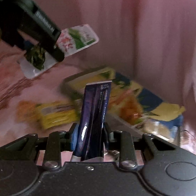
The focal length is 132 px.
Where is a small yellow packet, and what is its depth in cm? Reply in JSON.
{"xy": [51, 114], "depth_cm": 26.4}
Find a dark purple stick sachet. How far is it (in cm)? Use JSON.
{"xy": [96, 106], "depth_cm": 12.3}
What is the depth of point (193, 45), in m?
0.34
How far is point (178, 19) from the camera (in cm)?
37.1
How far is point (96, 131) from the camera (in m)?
0.12
